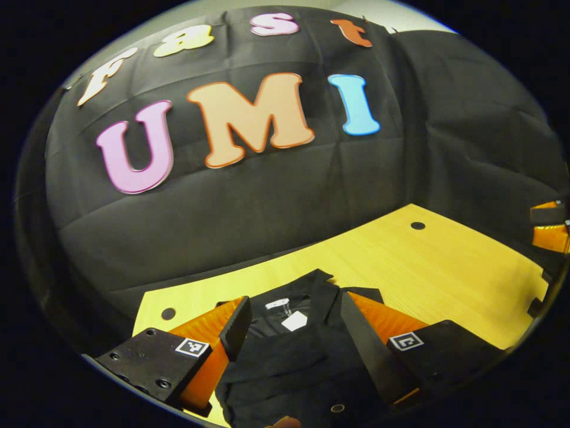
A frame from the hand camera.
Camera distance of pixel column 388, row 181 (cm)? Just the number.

63.2

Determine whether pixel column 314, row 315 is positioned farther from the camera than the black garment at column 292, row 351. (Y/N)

Y.

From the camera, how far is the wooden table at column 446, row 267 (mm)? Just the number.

306

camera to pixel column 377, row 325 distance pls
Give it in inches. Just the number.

3.1

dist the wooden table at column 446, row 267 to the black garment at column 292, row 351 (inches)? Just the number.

15.6

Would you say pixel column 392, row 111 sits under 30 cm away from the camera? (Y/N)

N.

